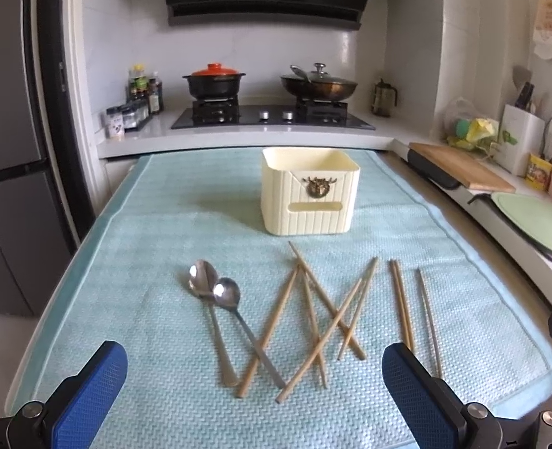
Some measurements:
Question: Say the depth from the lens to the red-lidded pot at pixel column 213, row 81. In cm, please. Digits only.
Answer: 107.8

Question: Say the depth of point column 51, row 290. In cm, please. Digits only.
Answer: 108.4

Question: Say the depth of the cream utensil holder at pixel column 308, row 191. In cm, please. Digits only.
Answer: 51.2

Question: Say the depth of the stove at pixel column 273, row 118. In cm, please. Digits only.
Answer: 114.1

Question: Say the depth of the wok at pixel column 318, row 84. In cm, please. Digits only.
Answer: 108.0

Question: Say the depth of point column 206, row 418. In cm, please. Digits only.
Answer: 25.9

